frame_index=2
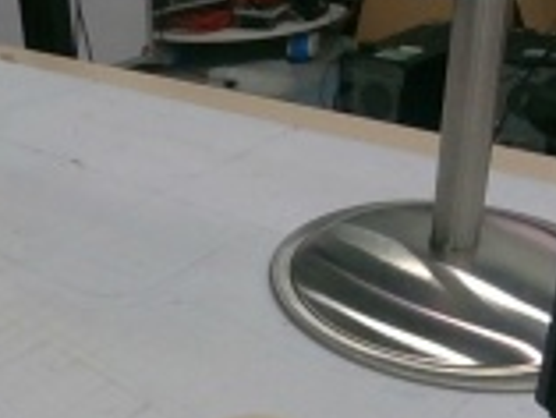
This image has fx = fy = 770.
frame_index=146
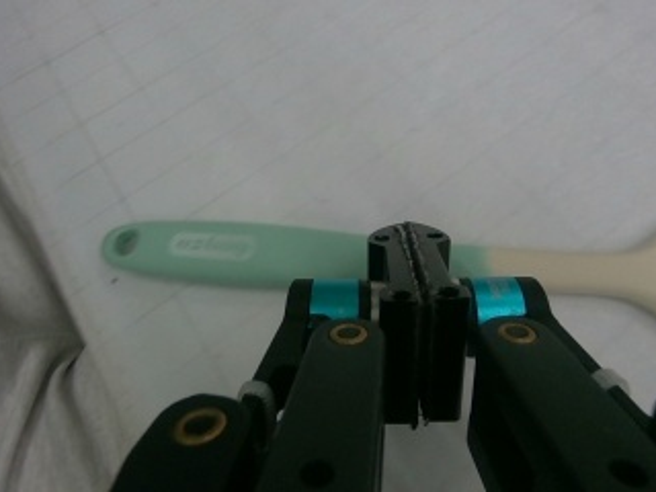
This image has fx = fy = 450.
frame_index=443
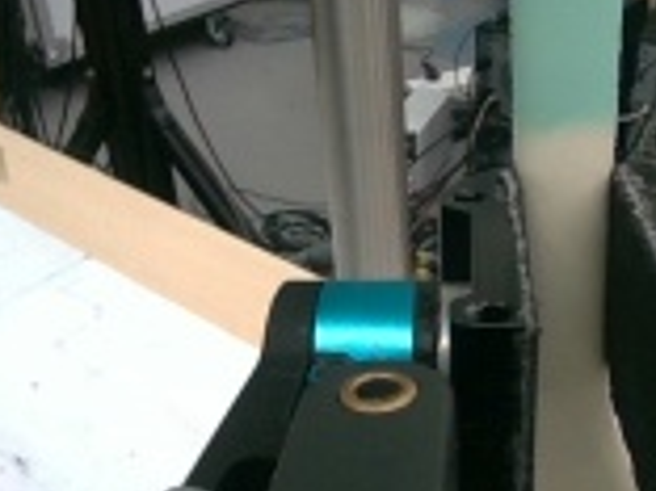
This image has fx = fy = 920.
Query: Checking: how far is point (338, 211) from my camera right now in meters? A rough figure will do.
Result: 0.2 m
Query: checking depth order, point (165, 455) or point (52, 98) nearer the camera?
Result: point (165, 455)
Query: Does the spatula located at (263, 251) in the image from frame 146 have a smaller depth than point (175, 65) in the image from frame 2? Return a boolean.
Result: true
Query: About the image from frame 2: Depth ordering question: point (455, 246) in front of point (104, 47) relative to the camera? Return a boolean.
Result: true
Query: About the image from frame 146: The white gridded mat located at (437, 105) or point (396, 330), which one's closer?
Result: point (396, 330)
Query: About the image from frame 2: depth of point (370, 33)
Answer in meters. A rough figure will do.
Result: 2.8 m
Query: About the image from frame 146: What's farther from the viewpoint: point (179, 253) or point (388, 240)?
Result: point (179, 253)
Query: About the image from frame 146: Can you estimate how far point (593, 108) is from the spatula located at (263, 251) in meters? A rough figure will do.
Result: 0.1 m
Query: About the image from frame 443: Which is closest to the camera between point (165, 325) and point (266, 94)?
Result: point (165, 325)
